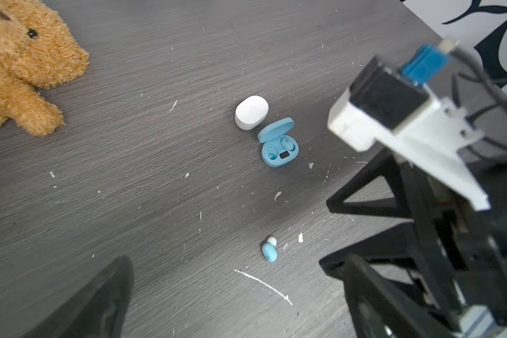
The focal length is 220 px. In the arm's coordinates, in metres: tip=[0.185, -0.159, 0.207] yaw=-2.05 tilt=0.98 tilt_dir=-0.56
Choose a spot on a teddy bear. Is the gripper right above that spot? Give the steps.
Teddy bear: at (7, 49)
Going straight down, the gripper lands at: (214, 274)
Gap right in the image ~ -0.273 m
Gap up in the image ~ 0.232 m
Image right, in the arm's axes = (cos(yaw), sin(yaw)) = (cos(-2.05), sin(-2.05)) = (-0.461, -0.887)
Image up, in the arm's axes = (-sin(yaw), cos(yaw)) = (0.887, -0.461)
Move = gap right * image right + gap up * image up = -0.273 * (-0.461, -0.887) + 0.232 * (0.887, -0.461) = (0.332, 0.135) m
Target = tip + move = (0.185, -0.159) + (0.332, 0.135) = (0.517, -0.024) m
Length of the move = sqrt(0.332**2 + 0.135**2) = 0.358 m
Lined up (within 0.02 m)? 0.358 >= 0.02, so no
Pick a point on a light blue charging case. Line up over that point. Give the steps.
Light blue charging case: at (280, 148)
Going straight down, the gripper lands at: (214, 274)
Gap right in the image ~ 0.093 m
Gap up in the image ~ 0.157 m
Image right, in the arm's axes = (cos(yaw), sin(yaw)) = (cos(-2.05), sin(-2.05)) = (-0.461, -0.887)
Image up, in the arm's axes = (-sin(yaw), cos(yaw)) = (0.887, -0.461)
Move = gap right * image right + gap up * image up = 0.093 * (-0.461, -0.887) + 0.157 * (0.887, -0.461) = (0.096, -0.155) m
Target = tip + move = (0.185, -0.159) + (0.096, -0.155) = (0.281, -0.314) m
Length of the move = sqrt(0.096**2 + (-0.155)**2) = 0.182 m
Lined up before the move (within 0.02 m)? 0.182 >= 0.02, so no
